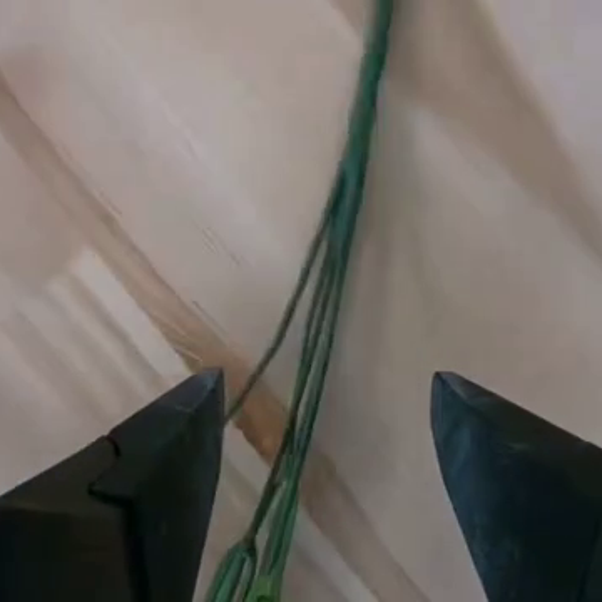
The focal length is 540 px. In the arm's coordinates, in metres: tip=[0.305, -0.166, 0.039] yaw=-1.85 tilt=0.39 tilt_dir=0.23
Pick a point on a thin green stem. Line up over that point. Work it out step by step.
Thin green stem: pixel (323, 286)
Going straight down, the gripper lands at: (351, 374)
Error right in the image ≈ -0.008 m
Error up in the image ≈ 0.024 m
Image right, in the arm's axes = (cos(yaw), sin(yaw)) = (cos(-1.85), sin(-1.85)) = (-0.276, -0.961)
Image up, in the arm's axes = (-sin(yaw), cos(yaw)) = (0.961, -0.276)
Move = error right × image right + error up × image up = -0.008 × (-0.276, -0.961) + 0.024 × (0.961, -0.276) = (0.025, 0.001) m
Goal = tip + move = (0.305, -0.166) + (0.025, 0.001) = (0.330, -0.165) m
Distance to move = √(0.025² + 0.001²) = 0.025 m
Lined up already (within 0.02 m)? 0.025 ≥ 0.02, so no
